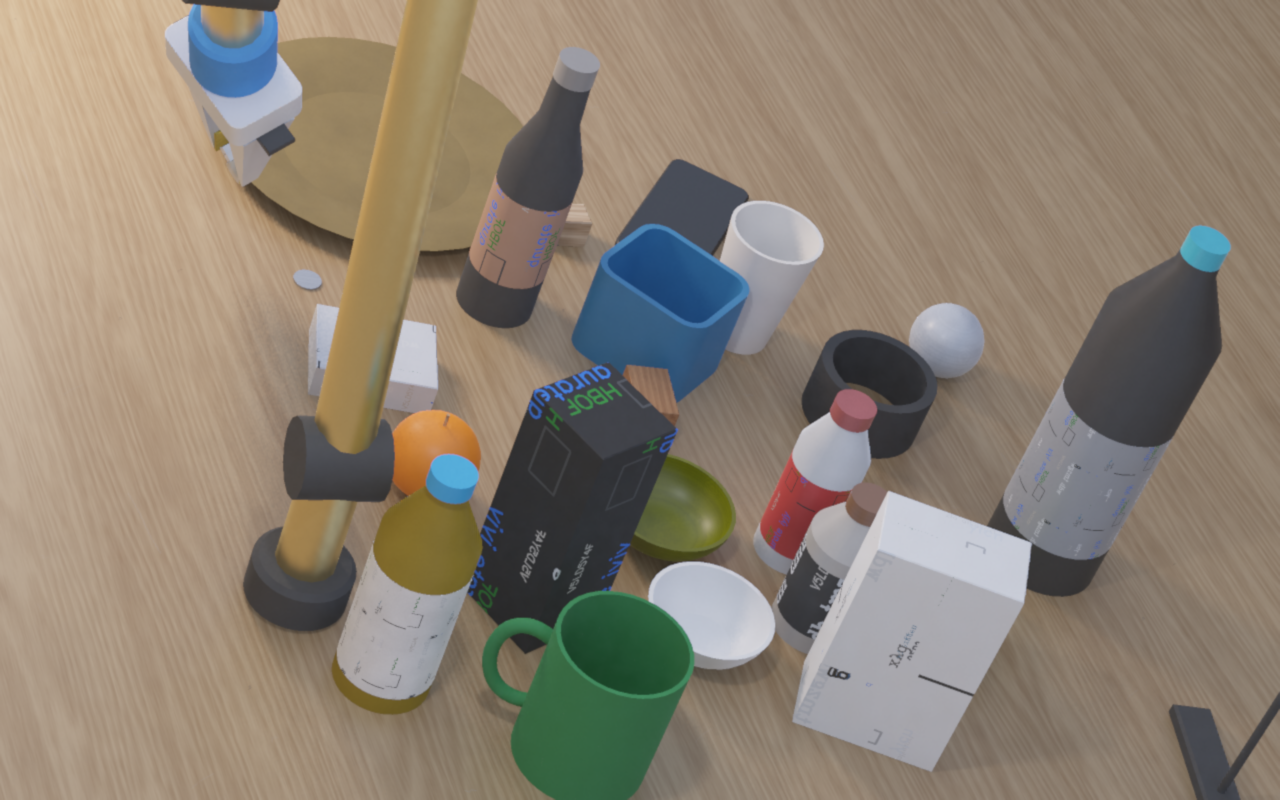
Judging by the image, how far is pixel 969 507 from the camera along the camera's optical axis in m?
2.256

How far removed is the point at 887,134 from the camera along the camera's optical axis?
2602 millimetres

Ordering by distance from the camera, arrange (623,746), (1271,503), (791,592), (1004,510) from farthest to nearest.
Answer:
(1271,503), (1004,510), (791,592), (623,746)

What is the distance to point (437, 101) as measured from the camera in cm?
175.6

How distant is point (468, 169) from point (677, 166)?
186mm

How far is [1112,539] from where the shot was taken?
2.190m

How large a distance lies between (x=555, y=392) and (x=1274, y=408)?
802 mm

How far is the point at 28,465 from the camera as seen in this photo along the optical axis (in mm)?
1991

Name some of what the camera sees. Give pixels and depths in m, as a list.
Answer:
- mug (583, 716): 1.863 m
- ball (948, 339): 2.324 m

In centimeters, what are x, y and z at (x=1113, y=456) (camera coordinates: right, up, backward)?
(33.6, -4.0, -211.7)

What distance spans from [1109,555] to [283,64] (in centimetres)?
72.9

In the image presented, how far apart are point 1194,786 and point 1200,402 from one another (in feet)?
1.469

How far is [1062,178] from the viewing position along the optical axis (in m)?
2.634

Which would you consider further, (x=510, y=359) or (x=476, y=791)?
(x=510, y=359)

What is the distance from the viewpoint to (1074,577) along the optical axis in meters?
2.199

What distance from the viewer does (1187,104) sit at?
279.3 centimetres

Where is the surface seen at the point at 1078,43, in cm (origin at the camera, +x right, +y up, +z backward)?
(41.3, 33.6, -281.6)

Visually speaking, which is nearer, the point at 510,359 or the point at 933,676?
the point at 933,676
